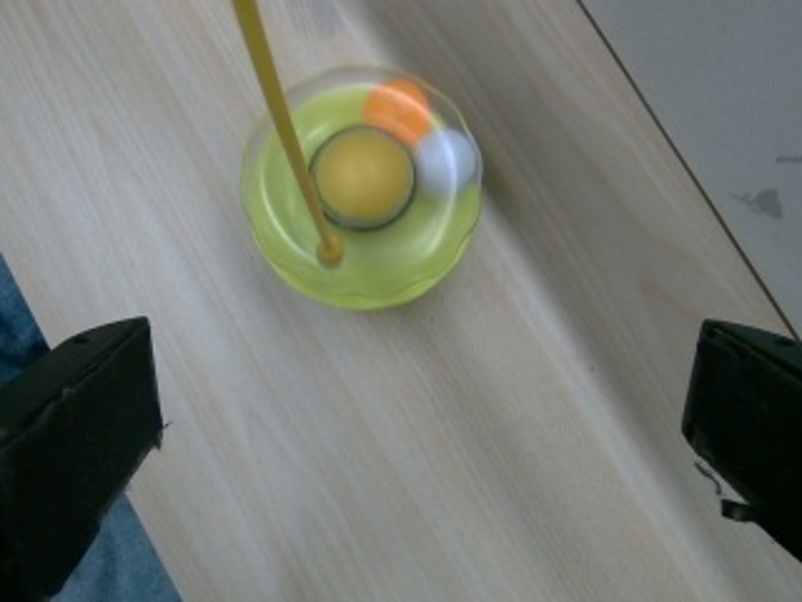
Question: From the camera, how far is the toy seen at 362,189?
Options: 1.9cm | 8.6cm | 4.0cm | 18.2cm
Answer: 18.2cm

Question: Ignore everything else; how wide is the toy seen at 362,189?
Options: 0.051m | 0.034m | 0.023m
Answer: 0.034m

